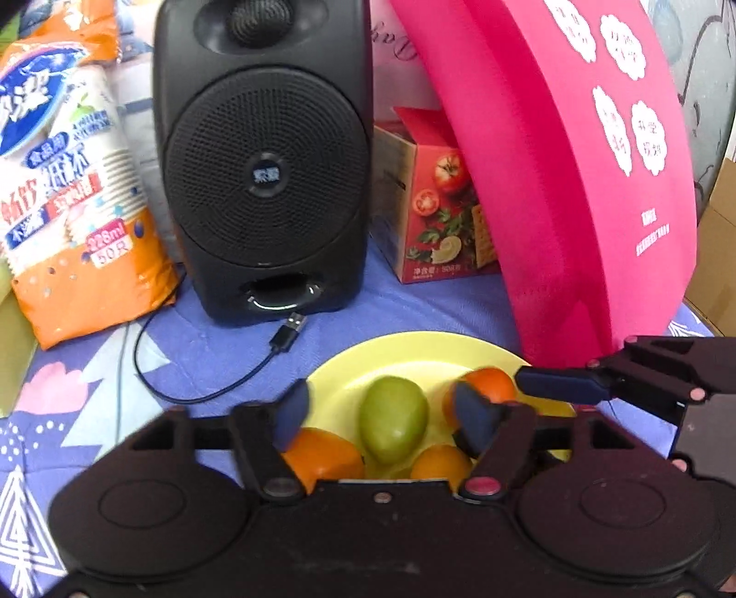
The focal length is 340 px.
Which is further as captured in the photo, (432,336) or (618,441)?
(432,336)

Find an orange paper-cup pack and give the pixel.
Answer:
(69,175)

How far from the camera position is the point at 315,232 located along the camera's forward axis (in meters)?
0.210

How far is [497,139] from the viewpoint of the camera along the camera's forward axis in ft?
0.603

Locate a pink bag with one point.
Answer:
(575, 175)

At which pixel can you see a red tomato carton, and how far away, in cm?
(442, 207), 25.3 cm

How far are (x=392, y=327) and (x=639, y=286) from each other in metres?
0.196

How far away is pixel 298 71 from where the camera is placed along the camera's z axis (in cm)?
15.0

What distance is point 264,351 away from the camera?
23.0cm

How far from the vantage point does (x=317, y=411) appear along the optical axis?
0.188 metres

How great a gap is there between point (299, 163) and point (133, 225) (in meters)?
0.147

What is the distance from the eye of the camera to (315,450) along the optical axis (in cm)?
14.4

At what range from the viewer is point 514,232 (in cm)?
20.2

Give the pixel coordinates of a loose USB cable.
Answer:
(285,336)

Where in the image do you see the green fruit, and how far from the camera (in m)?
(392, 417), 0.175 m

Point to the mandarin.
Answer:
[490, 387]

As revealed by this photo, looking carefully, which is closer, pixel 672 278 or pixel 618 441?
pixel 618 441

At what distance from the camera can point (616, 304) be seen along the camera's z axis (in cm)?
17.6

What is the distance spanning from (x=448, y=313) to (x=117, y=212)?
0.903ft

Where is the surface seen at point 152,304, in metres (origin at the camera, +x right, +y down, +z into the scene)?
(-0.184, 0.001, 0.232)

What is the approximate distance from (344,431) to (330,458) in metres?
0.046

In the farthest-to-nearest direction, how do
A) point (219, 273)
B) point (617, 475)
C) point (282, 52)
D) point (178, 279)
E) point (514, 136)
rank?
point (178, 279) > point (219, 273) > point (514, 136) > point (282, 52) > point (617, 475)

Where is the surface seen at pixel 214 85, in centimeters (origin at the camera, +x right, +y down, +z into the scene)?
(-8.8, -11.5, 13.8)
